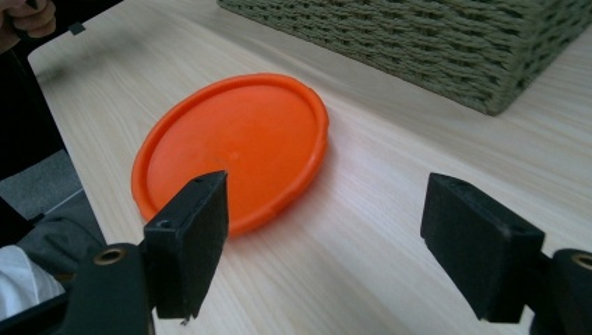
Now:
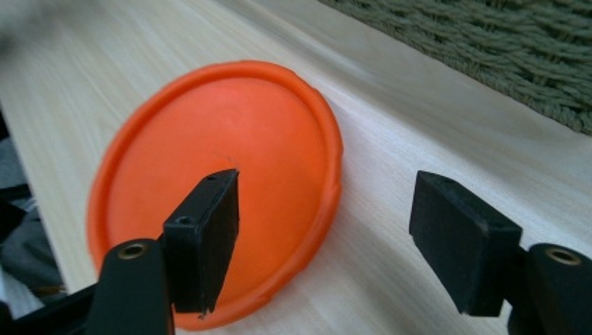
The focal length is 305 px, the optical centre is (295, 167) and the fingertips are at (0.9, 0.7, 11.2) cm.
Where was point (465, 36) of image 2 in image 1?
[410, 56]
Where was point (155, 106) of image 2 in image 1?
[181, 111]
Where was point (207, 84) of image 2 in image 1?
[223, 93]
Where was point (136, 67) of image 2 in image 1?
[169, 86]
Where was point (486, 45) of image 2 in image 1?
[422, 59]
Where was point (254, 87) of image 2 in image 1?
[261, 92]
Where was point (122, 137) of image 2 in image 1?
[154, 134]
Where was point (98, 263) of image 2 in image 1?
[143, 219]
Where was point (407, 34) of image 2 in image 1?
[374, 59]
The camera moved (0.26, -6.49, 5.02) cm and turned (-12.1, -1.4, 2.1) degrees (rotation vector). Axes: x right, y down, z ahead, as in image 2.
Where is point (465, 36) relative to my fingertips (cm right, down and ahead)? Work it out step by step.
In image 1: (410, 56)
Lens distortion: small
Corrected for the turn = (410, 56) rotated by (12.1, 1.4, -2.1) degrees = (426, -31)
Shift in y = -31 - 36 = -67 px
Pixels from centre = -31 - 167 = -198 px
Depth = (focal length * move down - pixels from centre * move ahead) / shift = (305 * (-6.49) - (-198) * 5.02) / (-67) = (-1979.45 - (-993.96)) / (-67) = -985.49 / (-67) = 14.7 cm
Right of the camera = (x - centre x) * depth / focal length = (465 - 295) * 14.7 / 305 = 8.2 cm
Down from the camera = (y - centre y) * depth / focal length = (36 - 167) * 14.7 / 305 = -6.3 cm
From the fingertips = (right, down, depth) - fingertips = (8.2, -6.3, 14.7) - (0.9, 0.7, 11.2) = (7.3, -7.0, 3.5) cm
Is that point where the fingertips would close? no
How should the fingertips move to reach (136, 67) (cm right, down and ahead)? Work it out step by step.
In image 1: (169, 86)
Lens distortion: small
Corrected for the turn = (169, 86) rotated by (12.1, 1.4, -2.1) degrees = (163, 18)
Shift in y = 18 - 67 = -49 px
Pixels from centre = 18 - 167 = -149 px
Depth = (focal length * move down - pixels from centre * move ahead) / shift = (305 * (-6.49) - (-149) * 5.02) / (-49) = (-1979.45 - (-747.98)) / (-49) = -1231.47 / (-49) = 25.1 cm
Right of the camera ≈ -13.3 cm
Down from the camera ≈ -8.3 cm
From the fingertips = (right, down, depth) - fingertips = (-13.3, -8.3, 25.1) - (0.9, 0.7, 11.2) = (-14.2, -9.0, 13.9) cm
Is that point where the fingertips would close? no
